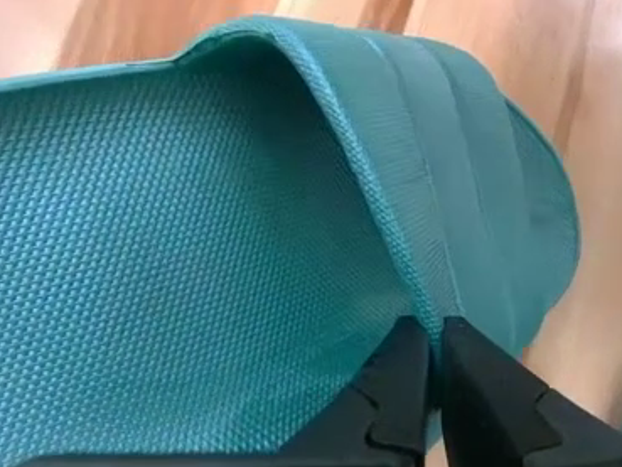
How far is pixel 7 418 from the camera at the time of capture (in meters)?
0.120

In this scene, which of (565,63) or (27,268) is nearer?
(27,268)

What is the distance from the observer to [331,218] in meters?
0.150

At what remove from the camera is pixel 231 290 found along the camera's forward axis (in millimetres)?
140

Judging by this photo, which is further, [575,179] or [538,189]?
[575,179]

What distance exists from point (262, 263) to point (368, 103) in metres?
0.050

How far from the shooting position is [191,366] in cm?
13.4

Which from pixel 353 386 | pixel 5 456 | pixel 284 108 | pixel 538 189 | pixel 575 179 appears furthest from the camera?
pixel 575 179

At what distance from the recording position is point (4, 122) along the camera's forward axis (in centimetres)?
12.5

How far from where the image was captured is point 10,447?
0.119 m

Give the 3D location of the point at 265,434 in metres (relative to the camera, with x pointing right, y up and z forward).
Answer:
(-0.011, -0.049, 0.134)

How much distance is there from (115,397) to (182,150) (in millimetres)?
59

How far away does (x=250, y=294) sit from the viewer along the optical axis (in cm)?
14.2

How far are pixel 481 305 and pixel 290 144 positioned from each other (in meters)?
0.066

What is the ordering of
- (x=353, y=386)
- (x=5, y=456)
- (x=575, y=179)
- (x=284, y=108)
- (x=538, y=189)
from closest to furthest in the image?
(x=353, y=386)
(x=5, y=456)
(x=284, y=108)
(x=538, y=189)
(x=575, y=179)

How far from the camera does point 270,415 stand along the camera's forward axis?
137 mm

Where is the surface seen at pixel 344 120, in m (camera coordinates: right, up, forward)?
(0.007, 0.023, 0.113)

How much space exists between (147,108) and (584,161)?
0.197 metres

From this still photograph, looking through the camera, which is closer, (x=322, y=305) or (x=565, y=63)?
(x=322, y=305)

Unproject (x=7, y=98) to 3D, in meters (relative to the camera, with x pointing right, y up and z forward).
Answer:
(-0.063, 0.028, 0.125)

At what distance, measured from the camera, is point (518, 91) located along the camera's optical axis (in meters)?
0.222

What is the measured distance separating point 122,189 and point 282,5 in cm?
7.8
